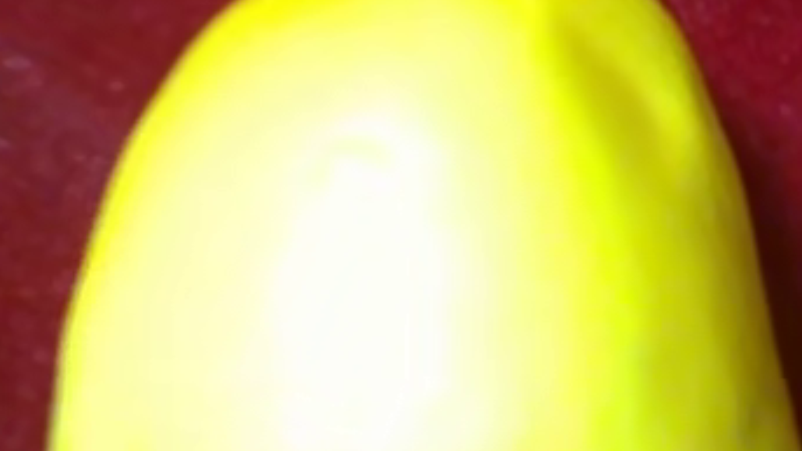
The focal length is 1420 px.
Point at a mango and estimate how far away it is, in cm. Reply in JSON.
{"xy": [447, 335], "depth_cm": 9.5}
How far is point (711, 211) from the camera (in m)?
0.107
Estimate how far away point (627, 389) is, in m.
0.097
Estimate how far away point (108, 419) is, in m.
0.103
